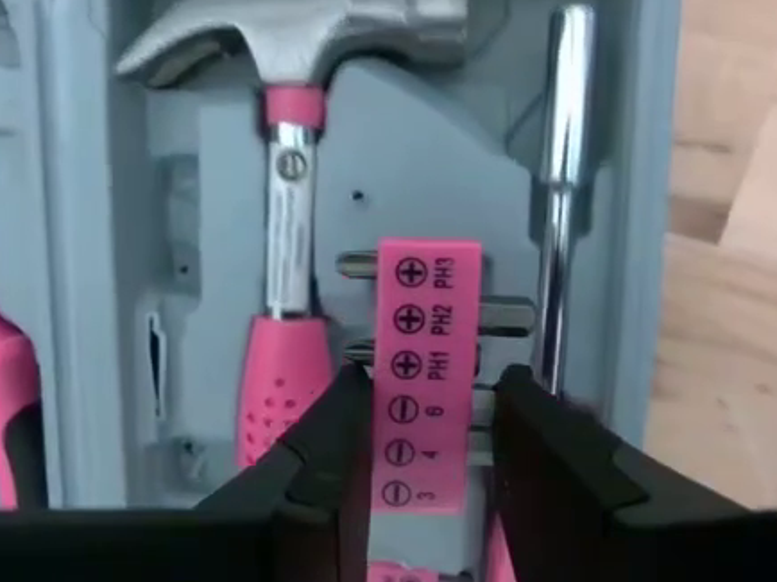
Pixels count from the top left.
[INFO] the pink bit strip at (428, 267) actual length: 2 inches
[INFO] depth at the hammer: 4 inches
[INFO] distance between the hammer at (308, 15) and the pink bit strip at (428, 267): 2 inches
